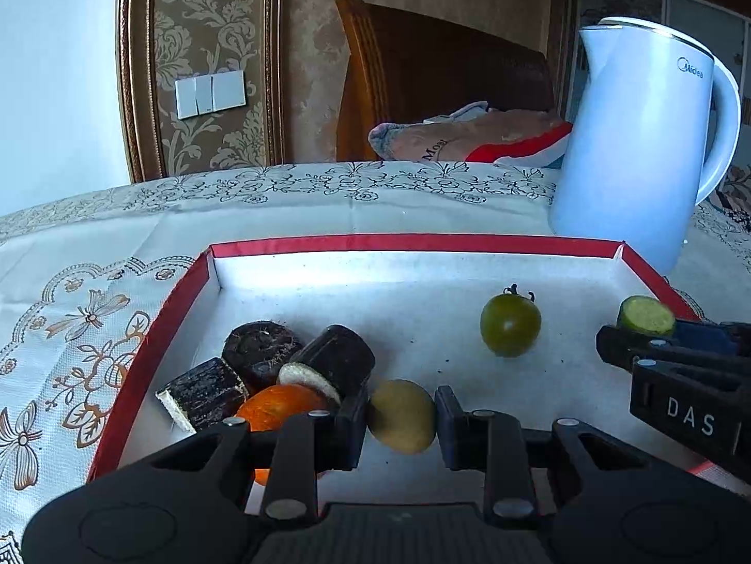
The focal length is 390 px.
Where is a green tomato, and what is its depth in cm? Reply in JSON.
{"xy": [510, 324], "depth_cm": 20.0}
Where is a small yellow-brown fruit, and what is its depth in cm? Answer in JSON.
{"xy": [401, 415], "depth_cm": 13.6}
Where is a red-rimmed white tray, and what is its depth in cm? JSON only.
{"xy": [415, 243], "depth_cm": 25.9}
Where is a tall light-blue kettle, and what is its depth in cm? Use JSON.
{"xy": [636, 149], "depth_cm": 27.0}
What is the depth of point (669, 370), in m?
0.106
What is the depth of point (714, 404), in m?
0.083
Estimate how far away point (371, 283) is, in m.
0.263
